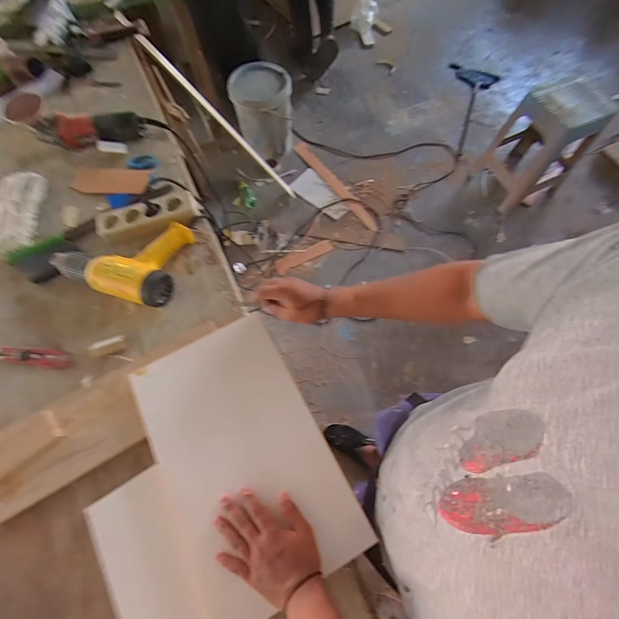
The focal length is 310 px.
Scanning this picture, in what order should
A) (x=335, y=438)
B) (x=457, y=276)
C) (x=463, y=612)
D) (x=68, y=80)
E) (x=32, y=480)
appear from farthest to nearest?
(x=335, y=438)
(x=68, y=80)
(x=32, y=480)
(x=457, y=276)
(x=463, y=612)

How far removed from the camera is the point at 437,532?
26.2 centimetres

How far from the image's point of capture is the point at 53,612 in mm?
450

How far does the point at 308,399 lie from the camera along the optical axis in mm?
1315

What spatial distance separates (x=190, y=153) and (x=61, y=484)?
149.2 centimetres

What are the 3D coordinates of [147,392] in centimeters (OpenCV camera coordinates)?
(-27.0, 13.9, 52.7)

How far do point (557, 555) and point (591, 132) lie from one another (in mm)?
1912

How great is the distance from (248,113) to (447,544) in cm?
179.5

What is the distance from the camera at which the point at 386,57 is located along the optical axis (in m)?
2.132

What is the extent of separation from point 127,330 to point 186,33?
1.516m

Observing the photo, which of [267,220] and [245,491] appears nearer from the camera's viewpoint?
[245,491]

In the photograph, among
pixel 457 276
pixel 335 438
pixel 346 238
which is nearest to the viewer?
pixel 457 276

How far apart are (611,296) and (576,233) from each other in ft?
6.640

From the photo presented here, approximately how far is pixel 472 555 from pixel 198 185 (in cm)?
179.0

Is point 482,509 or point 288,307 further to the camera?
point 288,307

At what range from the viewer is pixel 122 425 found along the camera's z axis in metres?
0.529

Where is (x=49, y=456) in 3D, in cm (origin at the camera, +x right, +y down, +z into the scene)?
(-41.6, 23.5, 50.9)

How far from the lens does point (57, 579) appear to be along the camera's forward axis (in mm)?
466

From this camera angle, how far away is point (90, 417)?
533mm

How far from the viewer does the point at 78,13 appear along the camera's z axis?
1.007m

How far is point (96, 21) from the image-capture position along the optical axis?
3.303 feet

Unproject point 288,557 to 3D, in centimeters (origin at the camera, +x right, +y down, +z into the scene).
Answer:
(-2.8, 32.0, 40.4)
